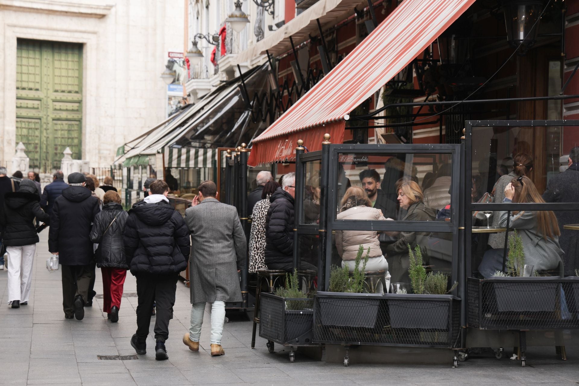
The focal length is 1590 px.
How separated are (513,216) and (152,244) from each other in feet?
11.3

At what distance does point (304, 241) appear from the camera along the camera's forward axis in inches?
618

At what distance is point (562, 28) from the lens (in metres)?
18.2

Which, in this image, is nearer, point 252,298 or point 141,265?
point 141,265

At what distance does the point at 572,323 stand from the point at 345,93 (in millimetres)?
4060

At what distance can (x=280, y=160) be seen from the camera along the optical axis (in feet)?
64.8

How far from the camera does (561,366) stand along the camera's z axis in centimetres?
1419

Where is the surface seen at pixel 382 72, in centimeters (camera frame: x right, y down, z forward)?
(93, -121, 1602)

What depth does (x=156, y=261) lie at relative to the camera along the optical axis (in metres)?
15.2

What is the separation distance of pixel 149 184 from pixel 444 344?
16.1 metres

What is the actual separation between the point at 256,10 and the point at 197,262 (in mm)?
28099

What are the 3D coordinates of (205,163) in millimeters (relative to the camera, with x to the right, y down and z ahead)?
(-1714, -598, 32406)

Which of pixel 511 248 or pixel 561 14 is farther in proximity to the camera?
pixel 561 14

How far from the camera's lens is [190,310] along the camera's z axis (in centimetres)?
2177

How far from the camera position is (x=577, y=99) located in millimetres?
17594

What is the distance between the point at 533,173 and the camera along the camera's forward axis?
1454 centimetres

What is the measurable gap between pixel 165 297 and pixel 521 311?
363 cm

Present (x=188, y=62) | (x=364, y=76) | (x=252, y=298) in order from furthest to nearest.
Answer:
(x=188, y=62) > (x=252, y=298) > (x=364, y=76)

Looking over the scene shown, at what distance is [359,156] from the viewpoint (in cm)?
1457

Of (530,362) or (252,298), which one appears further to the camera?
(252,298)

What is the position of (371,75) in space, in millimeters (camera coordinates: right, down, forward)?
(853, -1226, 16594)

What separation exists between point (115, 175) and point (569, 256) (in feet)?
201

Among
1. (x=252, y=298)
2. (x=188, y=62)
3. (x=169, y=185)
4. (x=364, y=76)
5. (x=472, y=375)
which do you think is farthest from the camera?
(x=188, y=62)
